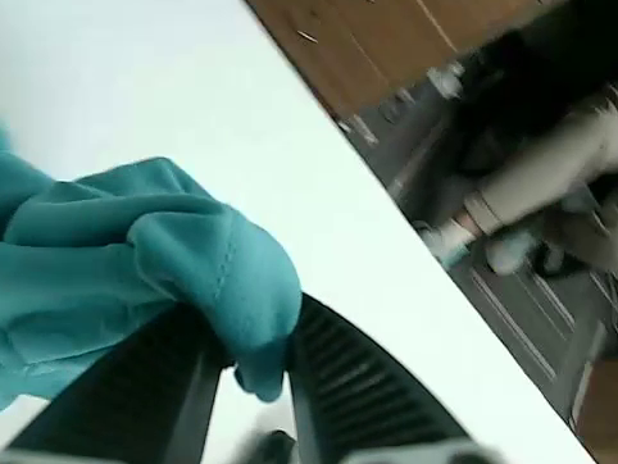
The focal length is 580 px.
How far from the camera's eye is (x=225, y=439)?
38.1 centimetres

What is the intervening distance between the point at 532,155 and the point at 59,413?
1.430 meters

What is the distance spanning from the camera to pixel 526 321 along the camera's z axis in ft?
5.927

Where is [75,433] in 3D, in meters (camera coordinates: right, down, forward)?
(-0.035, 0.030, 0.086)

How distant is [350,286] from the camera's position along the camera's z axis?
0.475 metres

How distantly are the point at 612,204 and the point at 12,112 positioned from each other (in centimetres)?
139.9

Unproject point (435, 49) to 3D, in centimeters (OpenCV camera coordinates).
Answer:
(28.0, -40.5, 128.0)

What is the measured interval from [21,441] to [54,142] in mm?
314

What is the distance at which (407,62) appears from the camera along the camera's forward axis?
52.40 inches

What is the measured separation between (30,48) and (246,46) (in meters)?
0.171

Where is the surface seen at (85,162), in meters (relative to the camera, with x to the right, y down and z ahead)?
(-0.145, -0.045, 0.370)

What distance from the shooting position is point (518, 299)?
1813 millimetres

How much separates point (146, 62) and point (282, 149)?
125mm

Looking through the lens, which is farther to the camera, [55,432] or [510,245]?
[510,245]

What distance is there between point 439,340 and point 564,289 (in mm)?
1627

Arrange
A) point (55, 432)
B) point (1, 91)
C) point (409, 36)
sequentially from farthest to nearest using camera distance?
point (409, 36) → point (1, 91) → point (55, 432)

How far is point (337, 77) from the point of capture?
1.451 m

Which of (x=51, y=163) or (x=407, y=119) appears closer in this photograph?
(x=51, y=163)

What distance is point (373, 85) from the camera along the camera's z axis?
4.650ft

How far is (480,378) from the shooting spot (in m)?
0.536

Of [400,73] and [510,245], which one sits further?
[510,245]

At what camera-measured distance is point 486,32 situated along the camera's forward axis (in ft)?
3.940

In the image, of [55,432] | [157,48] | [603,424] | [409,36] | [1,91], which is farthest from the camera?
[603,424]
